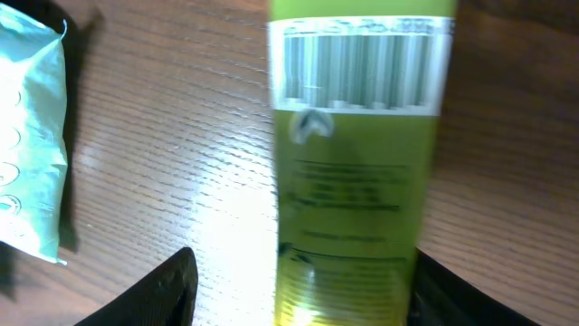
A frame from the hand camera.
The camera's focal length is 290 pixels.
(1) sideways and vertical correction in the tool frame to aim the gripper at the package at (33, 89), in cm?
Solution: 10.5 cm to the left, 4.9 cm up
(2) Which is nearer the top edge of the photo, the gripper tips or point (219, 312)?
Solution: the gripper tips
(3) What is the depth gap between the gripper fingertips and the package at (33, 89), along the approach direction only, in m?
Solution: 0.049 m
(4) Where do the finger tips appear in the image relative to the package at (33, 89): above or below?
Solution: below
